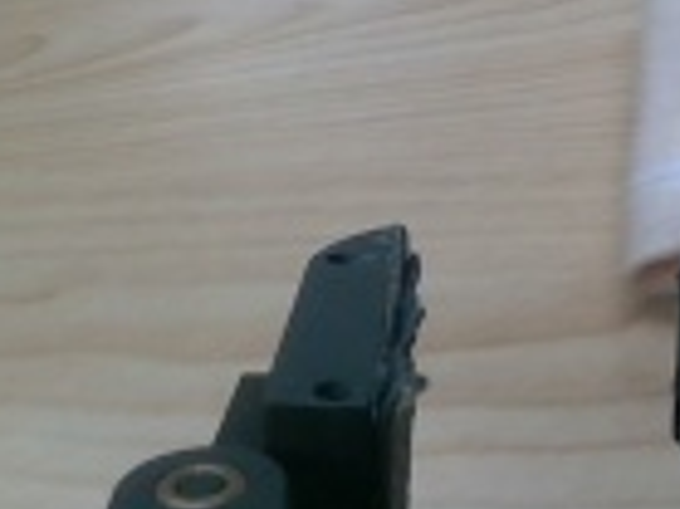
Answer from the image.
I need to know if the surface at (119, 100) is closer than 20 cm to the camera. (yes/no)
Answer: no
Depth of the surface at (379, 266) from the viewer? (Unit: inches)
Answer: 3.8 in
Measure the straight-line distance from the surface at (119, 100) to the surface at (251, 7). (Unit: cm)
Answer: 4.4 cm
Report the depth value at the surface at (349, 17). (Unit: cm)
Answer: 27.4 cm
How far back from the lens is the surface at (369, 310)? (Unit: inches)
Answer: 3.5 in
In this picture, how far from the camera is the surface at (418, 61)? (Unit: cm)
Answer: 25.2 cm
